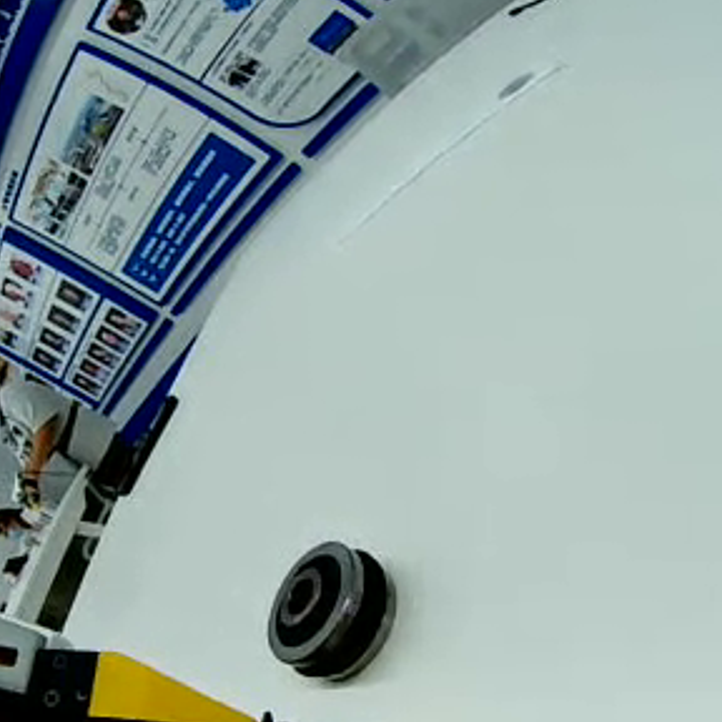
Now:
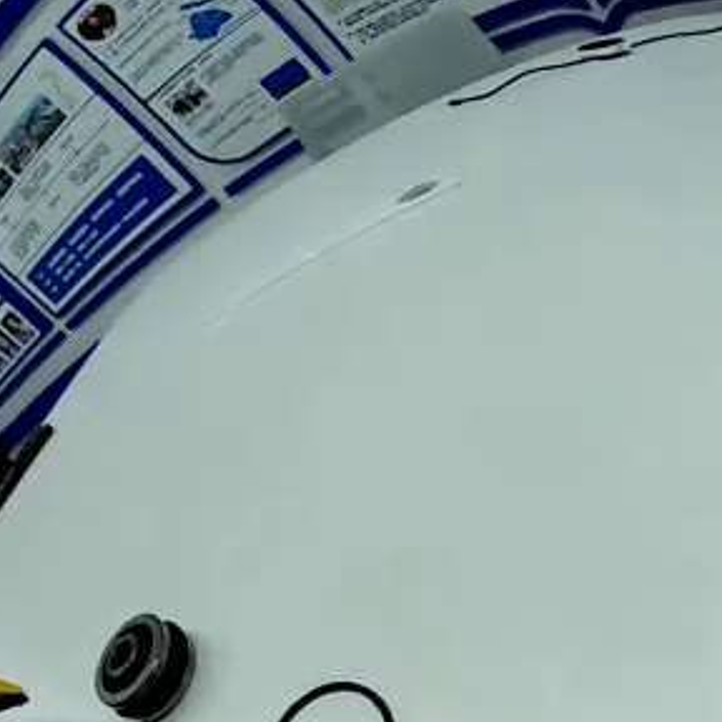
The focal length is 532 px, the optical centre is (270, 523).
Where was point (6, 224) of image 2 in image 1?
[89, 224]
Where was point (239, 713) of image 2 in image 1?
[467, 651]
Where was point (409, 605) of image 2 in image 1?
[672, 475]
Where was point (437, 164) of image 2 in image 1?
[522, 63]
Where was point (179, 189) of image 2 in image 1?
[257, 159]
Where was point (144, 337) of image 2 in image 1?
[257, 292]
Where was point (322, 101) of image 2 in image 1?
[379, 43]
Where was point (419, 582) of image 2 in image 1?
[676, 446]
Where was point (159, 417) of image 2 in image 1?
[294, 354]
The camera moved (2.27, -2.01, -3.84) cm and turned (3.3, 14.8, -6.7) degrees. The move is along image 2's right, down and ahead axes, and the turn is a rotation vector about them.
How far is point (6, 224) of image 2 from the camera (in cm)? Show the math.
Match in image 1: (89, 224)
Lens distortion: too large to triangulate
Estimated depth: about 217.0 cm
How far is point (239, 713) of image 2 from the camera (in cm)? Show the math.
Match in image 1: (467, 651)
Lens distortion: too large to triangulate
Estimated depth: about 17.1 cm
